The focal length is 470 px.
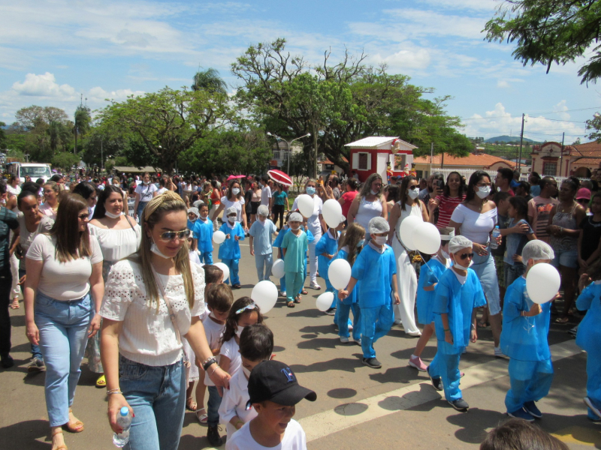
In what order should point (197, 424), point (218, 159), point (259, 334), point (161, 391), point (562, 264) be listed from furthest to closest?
point (218, 159) > point (562, 264) > point (197, 424) > point (259, 334) > point (161, 391)

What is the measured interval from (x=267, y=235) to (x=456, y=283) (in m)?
4.25

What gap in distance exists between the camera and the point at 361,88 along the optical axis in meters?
43.7

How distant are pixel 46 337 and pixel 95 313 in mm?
395

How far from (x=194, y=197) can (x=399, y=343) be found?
12.1 meters

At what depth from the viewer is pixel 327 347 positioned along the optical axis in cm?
574

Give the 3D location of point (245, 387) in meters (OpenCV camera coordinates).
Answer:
(-0.34, 1.01, 2.91)

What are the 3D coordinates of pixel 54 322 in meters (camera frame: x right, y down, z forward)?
(-1.84, 0.73, 3.47)

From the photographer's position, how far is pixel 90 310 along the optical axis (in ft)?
12.1

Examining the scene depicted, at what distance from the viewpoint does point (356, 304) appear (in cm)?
565

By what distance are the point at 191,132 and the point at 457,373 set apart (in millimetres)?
34657

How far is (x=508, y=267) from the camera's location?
6.33 metres

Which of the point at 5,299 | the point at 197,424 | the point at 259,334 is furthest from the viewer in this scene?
the point at 5,299

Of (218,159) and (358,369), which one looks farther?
(218,159)

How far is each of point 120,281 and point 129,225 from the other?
7.58 ft

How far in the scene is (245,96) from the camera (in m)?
39.7

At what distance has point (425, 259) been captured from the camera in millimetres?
6997

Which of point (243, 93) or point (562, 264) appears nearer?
point (562, 264)

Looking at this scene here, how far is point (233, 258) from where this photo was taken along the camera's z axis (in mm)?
7922

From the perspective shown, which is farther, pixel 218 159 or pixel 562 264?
pixel 218 159

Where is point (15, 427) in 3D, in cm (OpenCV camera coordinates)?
(-237, 168, 386)

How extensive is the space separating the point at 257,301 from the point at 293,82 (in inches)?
1426

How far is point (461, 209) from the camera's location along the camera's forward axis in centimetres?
580
